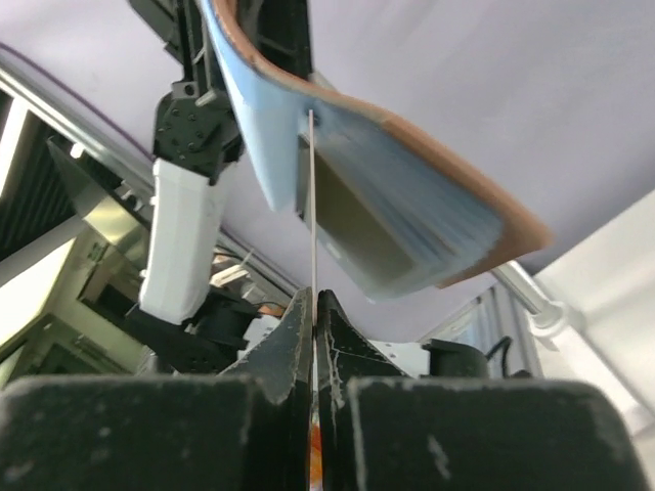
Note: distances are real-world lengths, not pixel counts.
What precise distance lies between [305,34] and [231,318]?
33.1 centimetres

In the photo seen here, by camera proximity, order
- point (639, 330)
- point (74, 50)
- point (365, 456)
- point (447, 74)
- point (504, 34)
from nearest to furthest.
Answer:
point (365, 456) < point (639, 330) < point (504, 34) < point (447, 74) < point (74, 50)

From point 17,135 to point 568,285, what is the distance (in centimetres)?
376.1

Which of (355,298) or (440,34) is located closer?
(440,34)

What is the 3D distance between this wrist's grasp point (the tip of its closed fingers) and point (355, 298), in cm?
68.1

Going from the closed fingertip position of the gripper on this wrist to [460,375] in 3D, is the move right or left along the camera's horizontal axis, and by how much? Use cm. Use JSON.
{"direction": "right", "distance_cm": 13.5}

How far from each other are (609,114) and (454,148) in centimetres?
19.6

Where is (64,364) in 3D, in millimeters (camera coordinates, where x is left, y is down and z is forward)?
(2906, 1320, 4809)

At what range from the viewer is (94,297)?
502.7 cm

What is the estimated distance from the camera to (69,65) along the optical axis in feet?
2.325

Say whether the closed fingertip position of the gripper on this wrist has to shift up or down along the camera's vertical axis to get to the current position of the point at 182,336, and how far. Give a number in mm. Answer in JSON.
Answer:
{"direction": "down", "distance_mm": 75}

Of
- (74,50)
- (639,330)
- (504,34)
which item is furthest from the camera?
(74,50)

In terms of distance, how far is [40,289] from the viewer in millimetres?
4310

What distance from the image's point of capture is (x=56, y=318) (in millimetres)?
4973

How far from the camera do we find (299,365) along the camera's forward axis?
8.3 cm

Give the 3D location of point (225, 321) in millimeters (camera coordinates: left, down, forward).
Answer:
(112, 83, 482)

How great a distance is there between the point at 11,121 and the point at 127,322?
3426mm

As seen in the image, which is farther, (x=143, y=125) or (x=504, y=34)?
(x=143, y=125)

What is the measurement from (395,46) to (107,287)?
5.228m

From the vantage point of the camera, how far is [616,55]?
0.543m

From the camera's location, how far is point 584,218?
2.130 ft

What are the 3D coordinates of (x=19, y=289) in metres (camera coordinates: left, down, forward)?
(2.829, 0.410, 3.988)

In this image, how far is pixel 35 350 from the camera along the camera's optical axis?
187.35 inches

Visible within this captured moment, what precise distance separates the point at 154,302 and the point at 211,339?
0.229 feet

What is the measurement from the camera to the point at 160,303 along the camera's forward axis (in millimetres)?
443

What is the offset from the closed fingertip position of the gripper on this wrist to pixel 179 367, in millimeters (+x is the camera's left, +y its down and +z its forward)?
(150, 110, 306)
